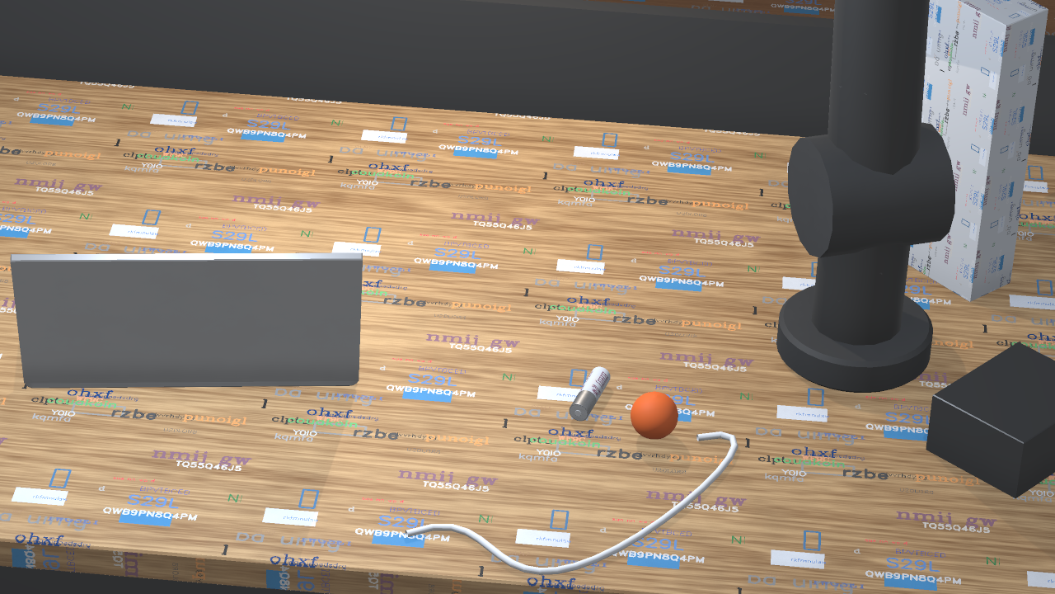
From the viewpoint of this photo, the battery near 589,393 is 3.00 metres away.
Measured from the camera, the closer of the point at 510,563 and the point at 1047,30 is the point at 510,563.
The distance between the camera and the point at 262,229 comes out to 3.24 metres.
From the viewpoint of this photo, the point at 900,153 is 2.95 metres away.
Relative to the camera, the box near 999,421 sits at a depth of 2.91 metres.
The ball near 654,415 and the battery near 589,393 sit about 0.08 metres from each other.
